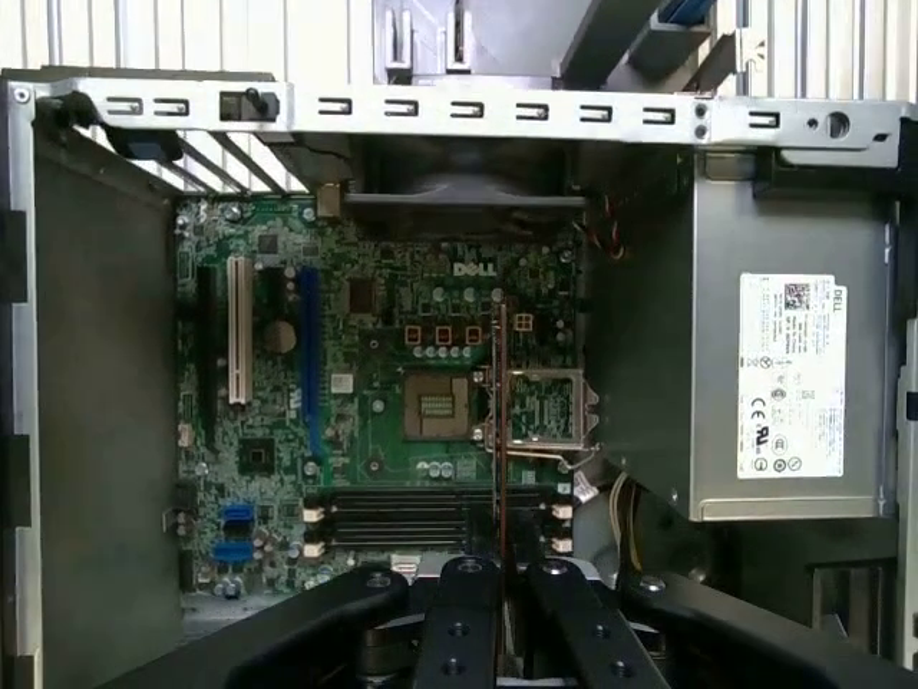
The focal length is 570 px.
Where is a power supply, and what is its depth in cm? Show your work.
Position in the image: (781, 373)
Opposite edges: (737, 520), (748, 182)
Size in the image = √((748 − 737)² + (520 − 182)²) = 338 px
Physical size ≈ 12.8 cm
Depth = focal length × physical size / size in the image = 570 × 12.8 / 338 = 21.6 cm
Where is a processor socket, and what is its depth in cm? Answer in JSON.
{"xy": [435, 408], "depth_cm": 35.3}
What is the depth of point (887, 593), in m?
0.218
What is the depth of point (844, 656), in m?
0.080
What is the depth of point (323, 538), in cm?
34.1
